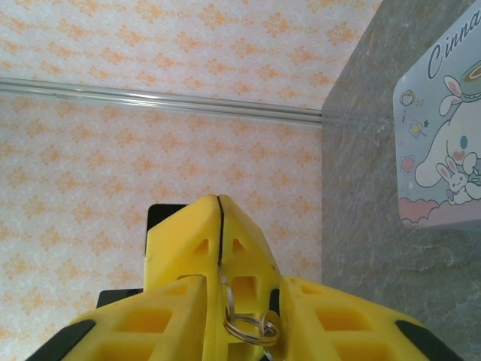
What's the planar correction from the current tool axis to the key at (229, 295)? I need it in millimeters.
5 left, then 5 down
How far away does the key at (229, 295) sit from the point where this was shot? I need it in millimeters.
97
